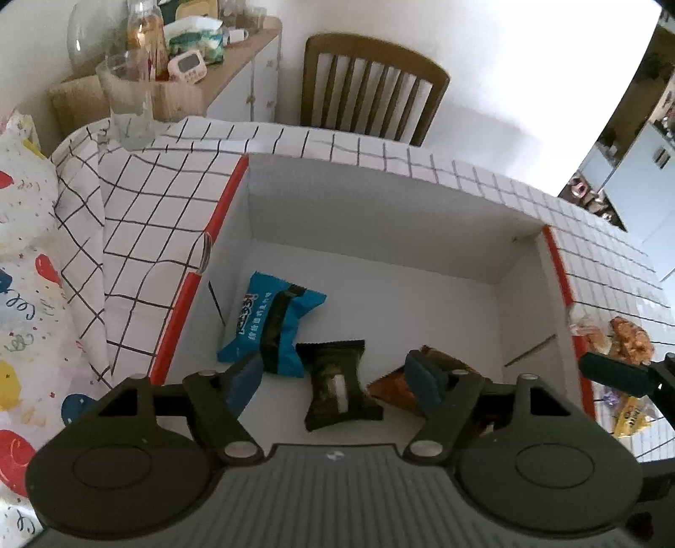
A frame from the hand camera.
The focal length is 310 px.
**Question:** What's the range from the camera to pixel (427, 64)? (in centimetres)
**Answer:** 70.8

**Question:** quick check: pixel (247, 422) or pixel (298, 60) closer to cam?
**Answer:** pixel (247, 422)

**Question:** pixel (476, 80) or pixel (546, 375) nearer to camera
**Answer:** pixel (546, 375)

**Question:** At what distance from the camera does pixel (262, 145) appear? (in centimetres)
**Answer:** 37.3

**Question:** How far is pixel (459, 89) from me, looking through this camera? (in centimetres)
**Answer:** 83.7

